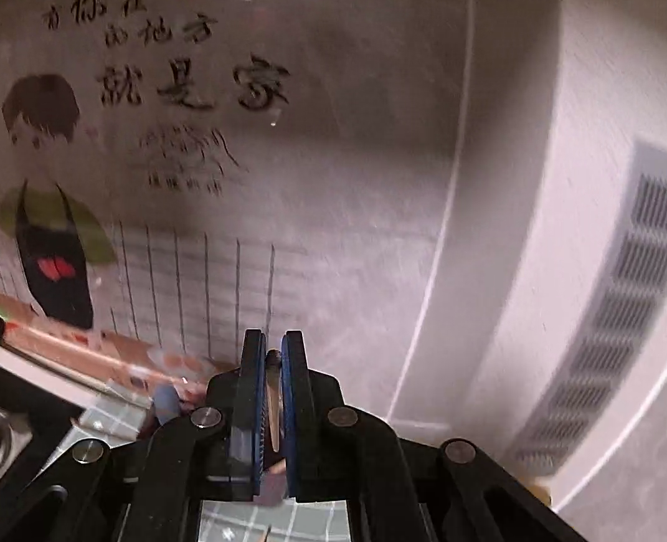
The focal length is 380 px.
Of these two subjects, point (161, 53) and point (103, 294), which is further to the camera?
point (103, 294)

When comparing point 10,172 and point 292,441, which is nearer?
point 292,441

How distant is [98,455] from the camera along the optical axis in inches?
2.29

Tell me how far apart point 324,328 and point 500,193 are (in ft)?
0.864

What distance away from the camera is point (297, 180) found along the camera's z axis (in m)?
0.393

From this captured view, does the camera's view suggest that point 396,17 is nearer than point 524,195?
Yes

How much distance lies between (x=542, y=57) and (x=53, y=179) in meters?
0.622

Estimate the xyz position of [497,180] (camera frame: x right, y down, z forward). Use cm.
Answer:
(17.7, -9.0, 37.2)

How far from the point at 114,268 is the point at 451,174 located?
446 millimetres

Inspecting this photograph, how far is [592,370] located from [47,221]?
0.666 meters

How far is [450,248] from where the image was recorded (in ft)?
1.348

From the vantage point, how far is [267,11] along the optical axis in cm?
31.1

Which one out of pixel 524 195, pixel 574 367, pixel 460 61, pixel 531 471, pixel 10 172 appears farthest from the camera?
pixel 10 172

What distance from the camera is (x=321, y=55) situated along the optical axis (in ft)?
1.083

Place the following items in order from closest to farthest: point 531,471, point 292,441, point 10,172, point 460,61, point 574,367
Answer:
1. point 292,441
2. point 574,367
3. point 531,471
4. point 460,61
5. point 10,172

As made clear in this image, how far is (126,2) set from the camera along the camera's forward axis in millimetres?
304

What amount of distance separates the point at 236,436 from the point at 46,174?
531 mm

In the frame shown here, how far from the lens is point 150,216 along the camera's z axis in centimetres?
42.8

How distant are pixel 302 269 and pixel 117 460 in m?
0.382

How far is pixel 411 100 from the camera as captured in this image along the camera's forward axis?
0.344 m

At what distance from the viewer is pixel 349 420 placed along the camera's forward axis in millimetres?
81

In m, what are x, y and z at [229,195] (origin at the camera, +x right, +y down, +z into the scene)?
(-0.114, -0.084, 0.407)

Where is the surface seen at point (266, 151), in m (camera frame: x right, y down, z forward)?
(-0.068, -0.124, 0.380)
